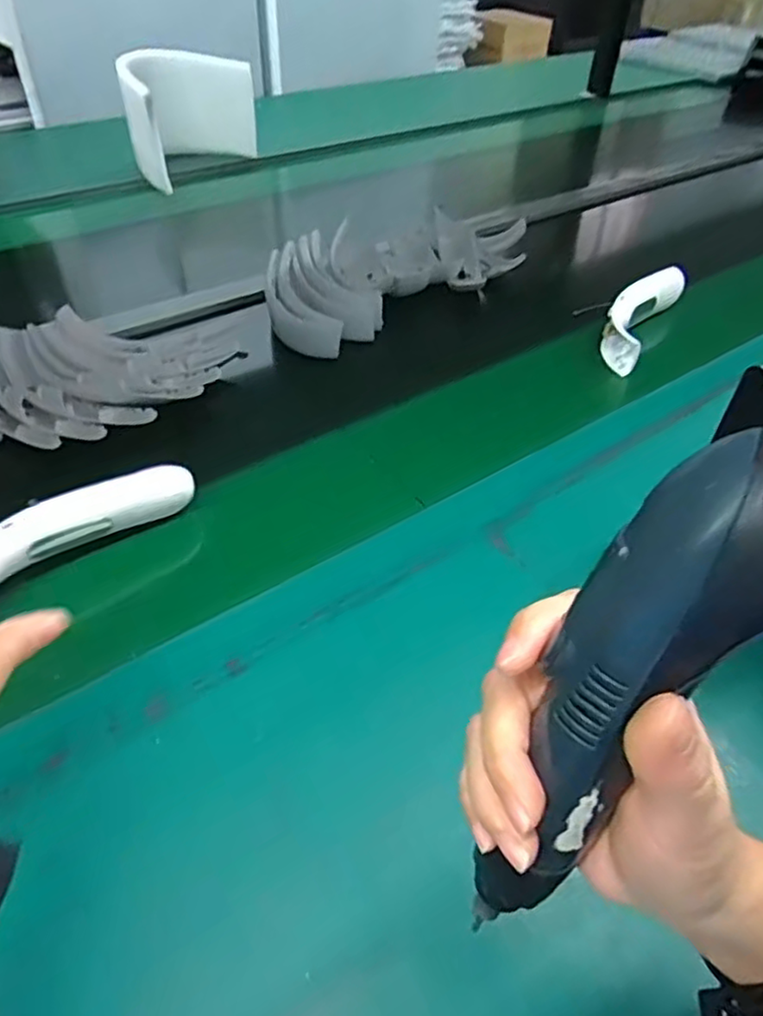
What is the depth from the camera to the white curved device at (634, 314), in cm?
73.0
